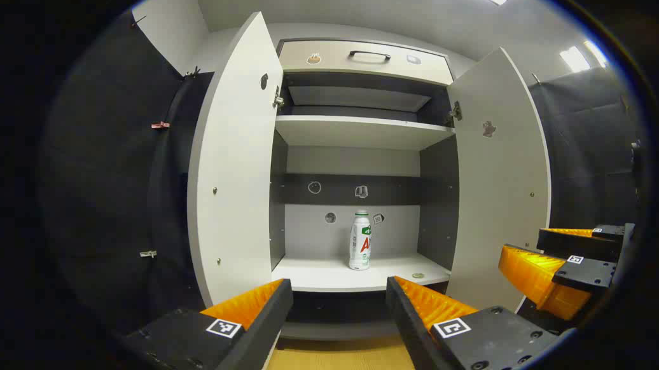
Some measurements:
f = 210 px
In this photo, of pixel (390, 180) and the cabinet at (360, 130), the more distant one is pixel (390, 180).
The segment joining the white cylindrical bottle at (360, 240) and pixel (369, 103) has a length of 0.54 metres.
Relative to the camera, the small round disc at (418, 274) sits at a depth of 0.49 metres.
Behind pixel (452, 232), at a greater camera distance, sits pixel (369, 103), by 0.20 metres.
